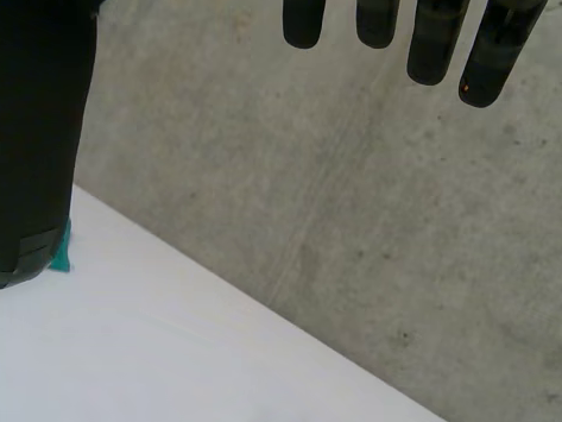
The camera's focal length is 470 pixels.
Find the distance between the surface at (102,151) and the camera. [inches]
35.6 inches.
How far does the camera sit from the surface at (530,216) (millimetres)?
621 millimetres.
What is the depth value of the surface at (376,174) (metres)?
0.702 metres.
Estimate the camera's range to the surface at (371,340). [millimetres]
706 millimetres.
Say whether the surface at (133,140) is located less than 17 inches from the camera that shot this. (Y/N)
N.
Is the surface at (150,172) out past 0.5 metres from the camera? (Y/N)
Y.
